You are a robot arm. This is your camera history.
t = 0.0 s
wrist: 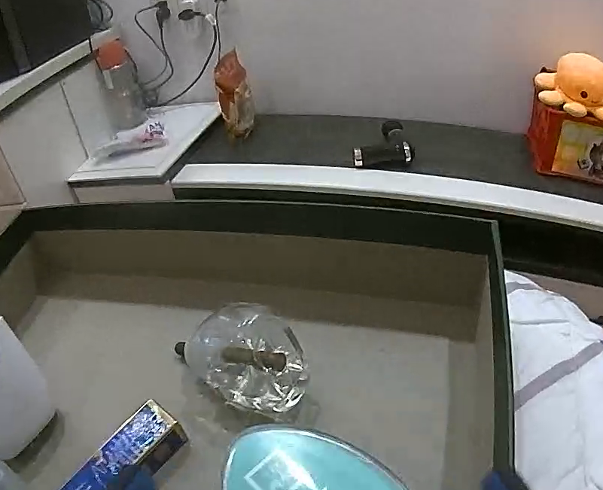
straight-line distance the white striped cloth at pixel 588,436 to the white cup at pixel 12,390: 26 cm
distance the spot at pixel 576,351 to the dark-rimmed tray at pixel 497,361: 8 cm
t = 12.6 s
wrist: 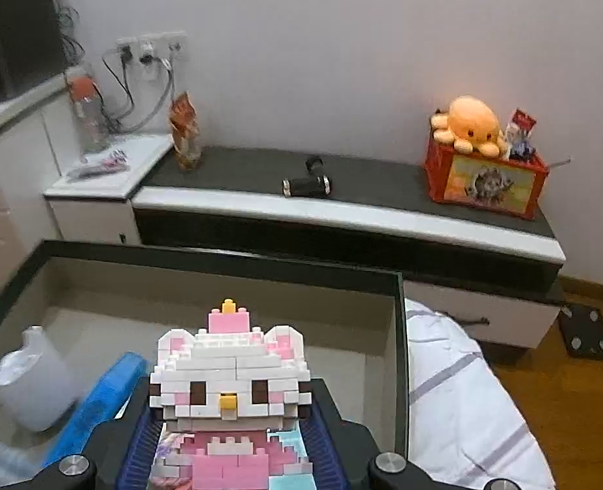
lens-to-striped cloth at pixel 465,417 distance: 23 cm
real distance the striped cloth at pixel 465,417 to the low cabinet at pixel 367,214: 76 cm
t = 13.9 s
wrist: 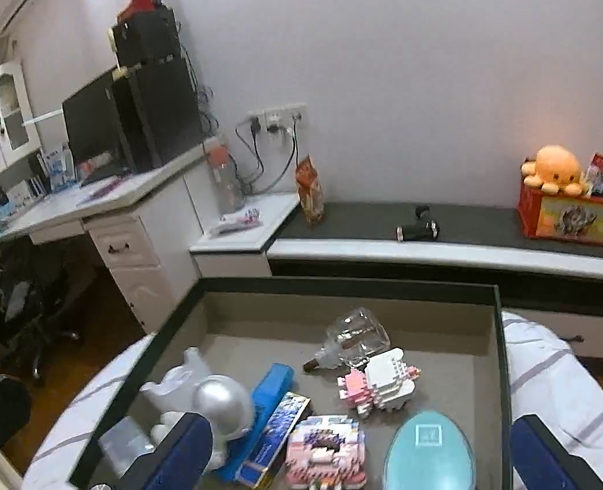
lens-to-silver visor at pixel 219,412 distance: 21 cm
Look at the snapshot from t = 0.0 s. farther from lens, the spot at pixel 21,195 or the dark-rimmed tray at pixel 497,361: The spot at pixel 21,195
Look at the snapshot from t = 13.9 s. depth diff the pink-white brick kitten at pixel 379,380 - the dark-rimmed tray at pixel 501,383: 4 cm
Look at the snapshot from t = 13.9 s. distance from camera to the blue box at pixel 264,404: 24 cm
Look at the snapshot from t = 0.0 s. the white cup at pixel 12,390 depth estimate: 18 cm
